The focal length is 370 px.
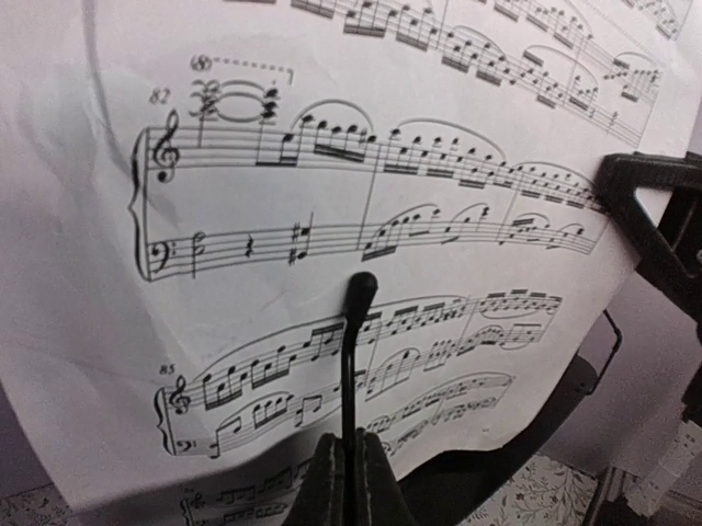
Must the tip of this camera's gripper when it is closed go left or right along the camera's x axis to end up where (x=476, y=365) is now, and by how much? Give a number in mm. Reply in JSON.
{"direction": "right", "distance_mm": 53}

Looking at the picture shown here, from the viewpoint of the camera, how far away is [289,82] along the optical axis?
2.64 inches

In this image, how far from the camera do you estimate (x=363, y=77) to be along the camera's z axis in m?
0.073

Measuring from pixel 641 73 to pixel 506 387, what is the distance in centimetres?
14.6

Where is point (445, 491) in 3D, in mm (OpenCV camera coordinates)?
(54, 128, 173)

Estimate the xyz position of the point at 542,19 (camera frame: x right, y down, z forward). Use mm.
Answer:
(53, -66, 78)

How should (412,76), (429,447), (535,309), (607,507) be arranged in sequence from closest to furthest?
(412,76) < (535,309) < (429,447) < (607,507)

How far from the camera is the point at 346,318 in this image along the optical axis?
0.324 ft

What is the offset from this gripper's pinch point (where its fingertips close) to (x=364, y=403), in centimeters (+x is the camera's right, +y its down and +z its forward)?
(0.5, -0.3, 2.6)

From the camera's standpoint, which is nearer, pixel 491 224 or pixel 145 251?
pixel 145 251

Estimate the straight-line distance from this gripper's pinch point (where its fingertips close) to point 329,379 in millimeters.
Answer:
21

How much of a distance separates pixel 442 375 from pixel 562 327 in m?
0.059

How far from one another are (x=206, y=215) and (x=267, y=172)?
0.049ft

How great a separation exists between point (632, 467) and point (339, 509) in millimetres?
929

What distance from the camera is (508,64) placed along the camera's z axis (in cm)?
8.2

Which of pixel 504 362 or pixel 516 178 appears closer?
pixel 516 178

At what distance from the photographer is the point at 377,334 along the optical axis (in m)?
0.109

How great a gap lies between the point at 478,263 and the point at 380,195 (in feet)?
0.150

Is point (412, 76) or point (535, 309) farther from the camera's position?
point (535, 309)

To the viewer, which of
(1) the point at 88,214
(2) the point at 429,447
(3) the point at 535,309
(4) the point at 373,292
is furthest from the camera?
(2) the point at 429,447

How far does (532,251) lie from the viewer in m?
0.119

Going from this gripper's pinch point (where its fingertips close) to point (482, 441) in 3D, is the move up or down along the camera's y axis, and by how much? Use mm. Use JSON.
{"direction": "down", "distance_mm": 51}

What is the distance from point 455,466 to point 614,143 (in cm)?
18.4

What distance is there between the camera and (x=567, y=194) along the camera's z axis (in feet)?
0.358

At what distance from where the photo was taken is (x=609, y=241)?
4.79 inches

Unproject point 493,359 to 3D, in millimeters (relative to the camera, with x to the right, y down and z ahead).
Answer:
(62, 43, 147)

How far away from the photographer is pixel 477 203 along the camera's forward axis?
3.96 inches
